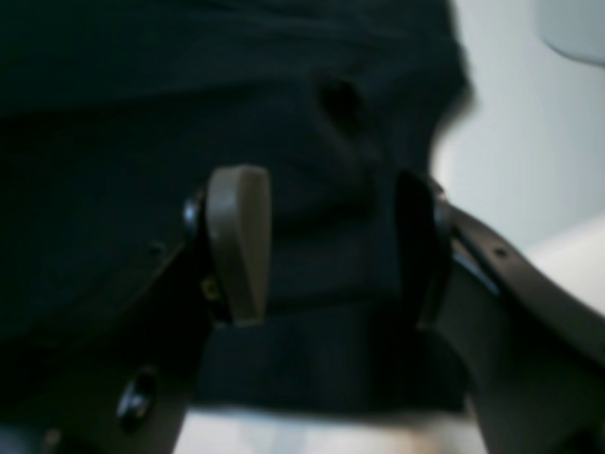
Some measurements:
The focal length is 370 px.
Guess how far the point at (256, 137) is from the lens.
202 mm.
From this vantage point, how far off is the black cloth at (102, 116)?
197 mm.
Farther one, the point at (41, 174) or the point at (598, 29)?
The point at (598, 29).
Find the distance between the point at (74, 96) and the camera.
198 mm.
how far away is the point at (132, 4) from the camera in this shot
218 mm.
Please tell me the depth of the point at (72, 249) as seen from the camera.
177 mm.
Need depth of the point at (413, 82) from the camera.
227 mm.
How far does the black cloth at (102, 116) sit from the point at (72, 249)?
70 mm.
